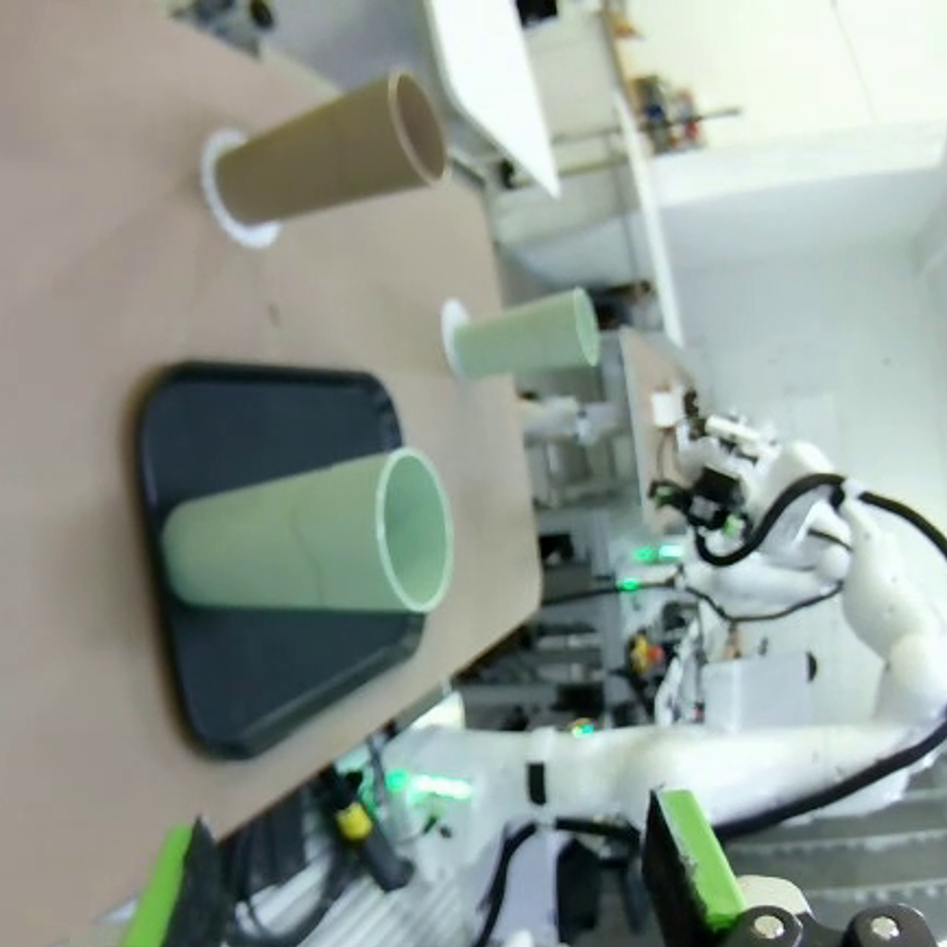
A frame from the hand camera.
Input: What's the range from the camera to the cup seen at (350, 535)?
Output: 15.4 inches
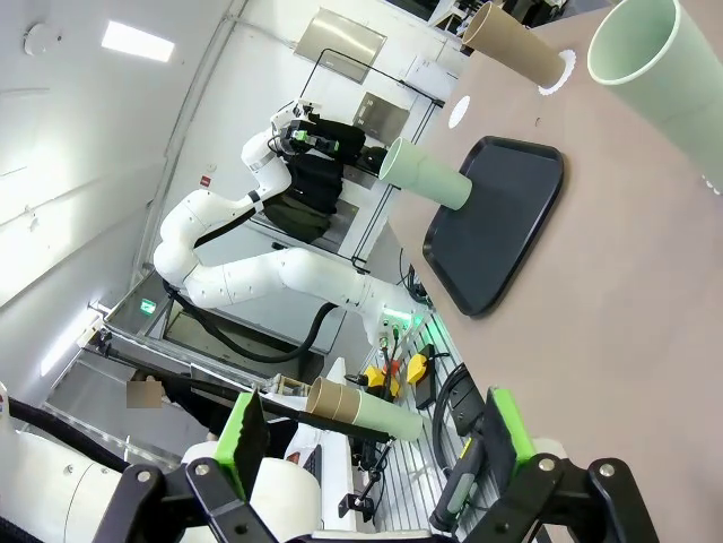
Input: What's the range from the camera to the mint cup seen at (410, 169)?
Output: 26.8 inches
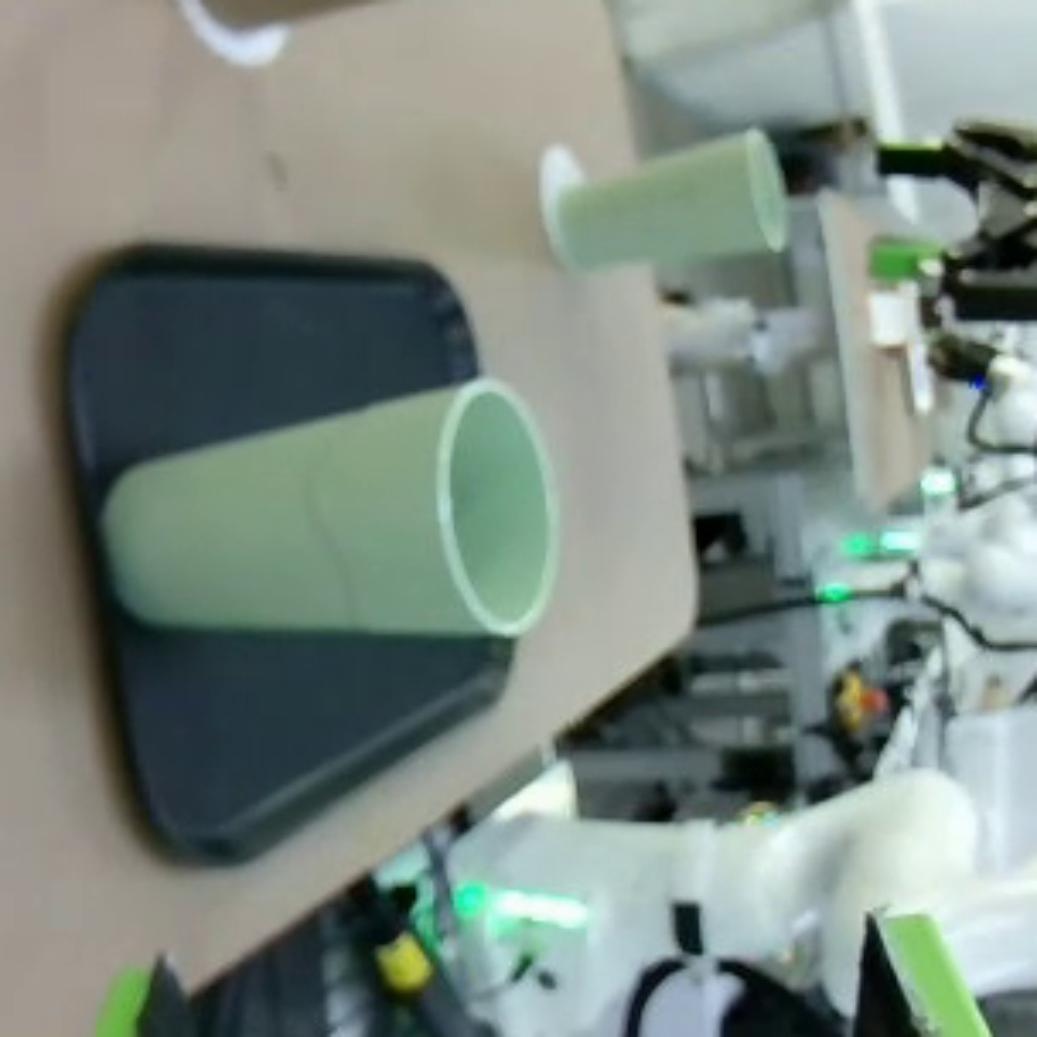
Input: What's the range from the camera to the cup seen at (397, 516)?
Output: 15.4 inches
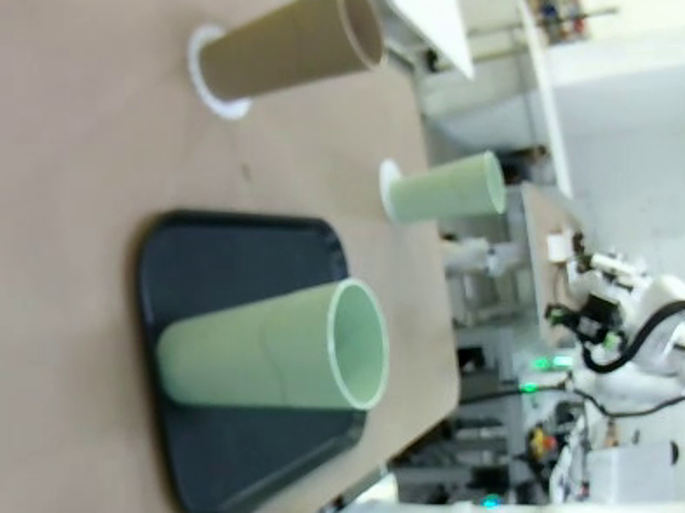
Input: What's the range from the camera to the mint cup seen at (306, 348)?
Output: 15.4 inches
